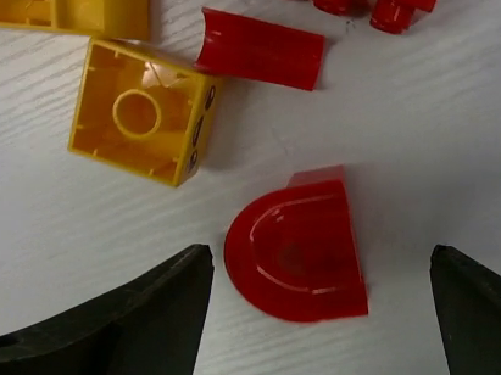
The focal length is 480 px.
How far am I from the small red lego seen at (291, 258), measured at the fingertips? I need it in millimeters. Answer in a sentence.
From the end effector fingertips to the small red lego seen at (291, 258) it is 10 millimeters.
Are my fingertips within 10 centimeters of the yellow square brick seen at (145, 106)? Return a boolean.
True
